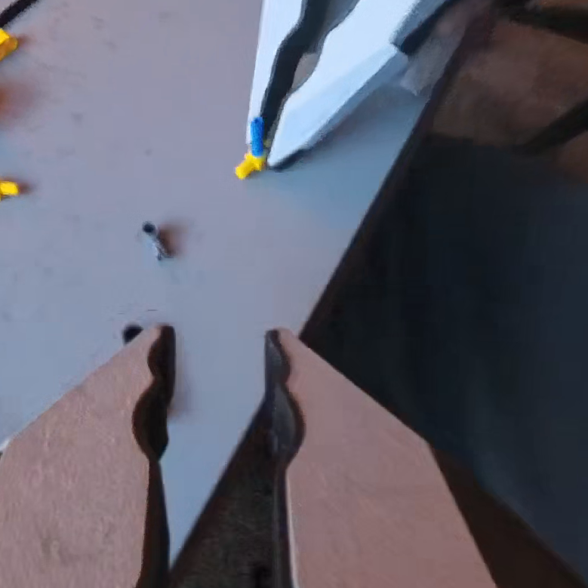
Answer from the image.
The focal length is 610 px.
What depth does the camera see the surface at <304, 220> at? In mm, please. Reply in plain English.
=> Estimated at 255 millimeters.
Is the surface at <571, 330> less than 600 millimeters away from where the picture was taken?
=> yes
How far into the scene is the surface at <244, 330>, counting from the camera? In mm, please. Reply in plain English.
=> Approximately 229 millimeters.
Distance of the surface at <66, 11> from the lens? In mm, please. Reply in plain English.
=> 316 millimeters, roughly.
What distance separates the surface at <254, 1> from the camera? In mm, please. Reply in plain English.
=> It's roughly 319 millimeters from the lens.
Calculate the distance from the surface at <538, 507> to the surface at <304, 220>. In mm, please. Reply in plain English.
=> Best guess: 182 millimeters.
Give me the range from the camera to the surface at <522, 156>. In mm, please. Reply in plain English.
=> Maybe 410 millimeters.
What depth does the camera see the surface at <538, 507> at? In mm, please. Reply in plain English.
=> It's 300 millimeters away.
